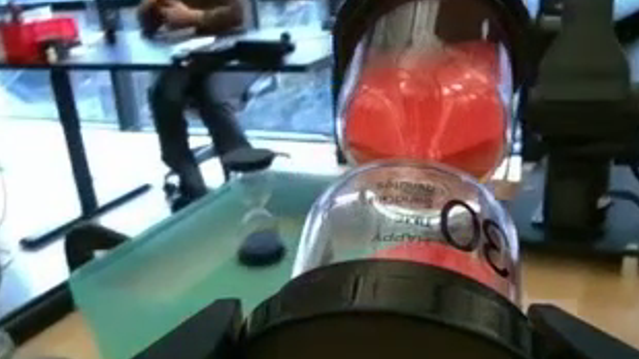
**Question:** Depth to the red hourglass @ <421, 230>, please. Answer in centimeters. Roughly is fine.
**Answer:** 10 cm.

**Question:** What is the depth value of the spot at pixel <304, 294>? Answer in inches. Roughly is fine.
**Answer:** 3 in.

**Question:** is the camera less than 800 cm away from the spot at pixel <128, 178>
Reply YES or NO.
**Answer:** YES.

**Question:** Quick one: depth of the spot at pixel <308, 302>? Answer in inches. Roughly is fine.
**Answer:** 3 in.

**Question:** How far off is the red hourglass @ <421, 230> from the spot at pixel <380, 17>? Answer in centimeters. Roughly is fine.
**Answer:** 7 cm.

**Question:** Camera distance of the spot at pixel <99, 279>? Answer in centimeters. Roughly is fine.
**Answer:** 49 cm.

